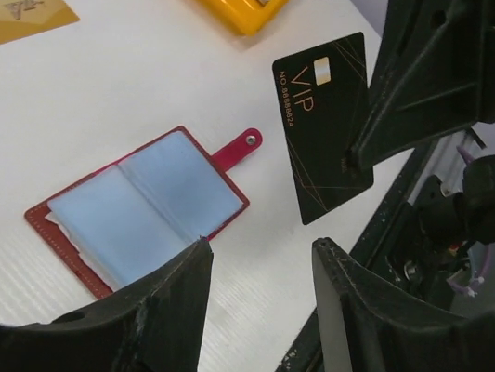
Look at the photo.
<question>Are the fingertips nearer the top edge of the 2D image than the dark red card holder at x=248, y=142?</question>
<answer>no</answer>
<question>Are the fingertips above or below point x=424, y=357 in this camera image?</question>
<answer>above</answer>
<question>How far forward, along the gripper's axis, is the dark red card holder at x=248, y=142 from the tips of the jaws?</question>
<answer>19.7 centimetres</answer>
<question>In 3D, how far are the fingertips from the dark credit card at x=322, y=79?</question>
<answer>8.2 centimetres</answer>
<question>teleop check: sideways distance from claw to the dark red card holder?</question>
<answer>left 2.2 centimetres</answer>
